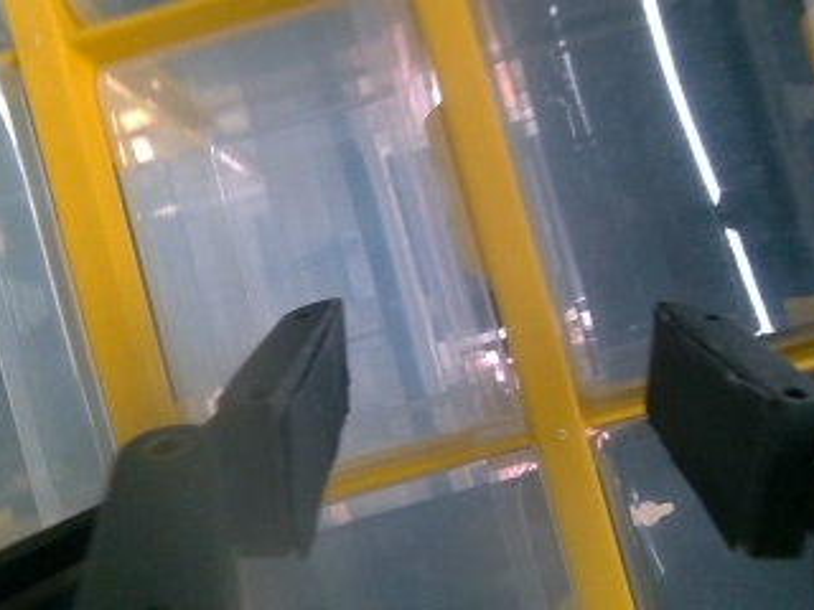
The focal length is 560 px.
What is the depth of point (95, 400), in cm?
12.9
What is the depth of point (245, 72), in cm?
13.8
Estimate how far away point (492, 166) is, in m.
0.13
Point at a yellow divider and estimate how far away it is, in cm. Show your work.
Location: (512, 293)
Endpoints: (500, 311), (549, 297)
Size in the image = √((549 − 500)² + (311 − 297)²) = 51 px
True size ≈ 1.2 cm
Depth = focal length × true size / size in the image = 560 × 1.2 / 51 = 13.2 cm
